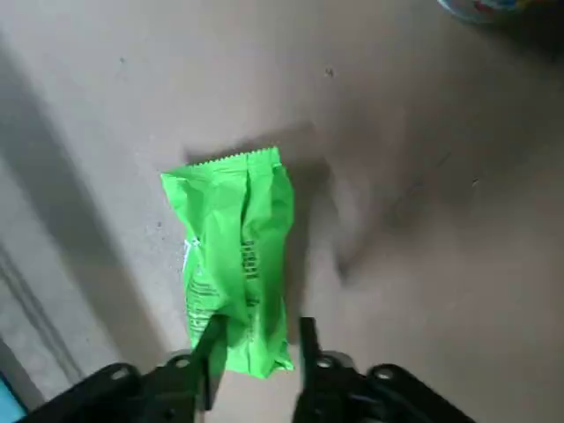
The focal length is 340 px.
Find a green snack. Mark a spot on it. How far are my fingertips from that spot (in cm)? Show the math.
Where the fingertips would meet: pixel (264, 332), depth ~ 15.6 cm
Green snack: pixel (232, 202), depth ~ 14.0 cm
Ahead = object depth - fingertip depth = 14.0 - 15.6 = -1.6 cm
Right of the fingertips ~ -1.2 cm
Down from the fingertips ~ -5.9 cm
Total distance = sqrt(ahead**2 + right**2 + down**2) = sqrt((-1.6)**2 + (-1.2)**2 + (-5.9)**2) = 6.2 cm
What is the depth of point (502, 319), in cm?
16.9
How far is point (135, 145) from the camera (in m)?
0.17
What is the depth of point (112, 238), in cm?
19.0
